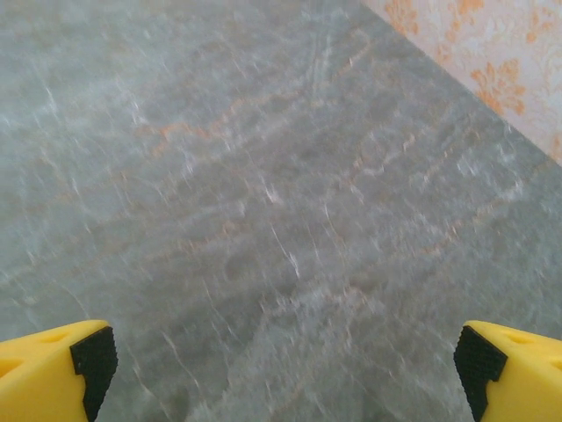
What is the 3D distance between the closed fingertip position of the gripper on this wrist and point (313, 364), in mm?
51

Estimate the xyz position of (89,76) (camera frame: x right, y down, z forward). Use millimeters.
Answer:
(-139, -94, 242)

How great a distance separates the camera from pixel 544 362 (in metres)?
0.07

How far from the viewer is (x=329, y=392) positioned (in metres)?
0.13

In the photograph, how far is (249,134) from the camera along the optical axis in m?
0.21

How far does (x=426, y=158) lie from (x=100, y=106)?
0.21 meters

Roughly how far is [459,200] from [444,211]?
13 mm

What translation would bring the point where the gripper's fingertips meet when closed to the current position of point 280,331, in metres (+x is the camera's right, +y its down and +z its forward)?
(-0.002, 0.016, 0.049)

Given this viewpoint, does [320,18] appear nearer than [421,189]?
No

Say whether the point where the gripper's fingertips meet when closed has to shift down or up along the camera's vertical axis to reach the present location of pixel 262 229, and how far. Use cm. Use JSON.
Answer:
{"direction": "up", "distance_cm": 2.5}

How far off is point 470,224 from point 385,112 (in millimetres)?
92

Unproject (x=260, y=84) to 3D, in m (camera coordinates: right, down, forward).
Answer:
(-0.017, -0.087, 0.241)

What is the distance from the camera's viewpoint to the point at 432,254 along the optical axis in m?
0.17

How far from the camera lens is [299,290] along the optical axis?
0.15 m

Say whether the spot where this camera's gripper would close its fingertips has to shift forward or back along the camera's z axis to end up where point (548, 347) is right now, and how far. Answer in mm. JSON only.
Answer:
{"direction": "back", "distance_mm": 20}

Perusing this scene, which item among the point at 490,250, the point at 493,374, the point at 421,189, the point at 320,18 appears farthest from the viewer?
the point at 320,18

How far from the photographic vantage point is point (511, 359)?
0.07 metres

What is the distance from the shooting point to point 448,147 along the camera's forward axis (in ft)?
0.69

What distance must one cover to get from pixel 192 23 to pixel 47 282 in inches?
9.33

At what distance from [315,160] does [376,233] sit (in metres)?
0.06

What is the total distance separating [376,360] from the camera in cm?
13.7

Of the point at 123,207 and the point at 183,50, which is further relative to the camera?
the point at 183,50

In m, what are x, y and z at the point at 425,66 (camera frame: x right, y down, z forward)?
(0.108, -0.109, 0.262)

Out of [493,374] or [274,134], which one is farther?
[274,134]

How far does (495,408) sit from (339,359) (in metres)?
0.07

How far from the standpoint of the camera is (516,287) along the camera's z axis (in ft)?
0.51

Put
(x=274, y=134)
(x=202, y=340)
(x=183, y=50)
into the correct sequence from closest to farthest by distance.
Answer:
(x=202, y=340) < (x=274, y=134) < (x=183, y=50)
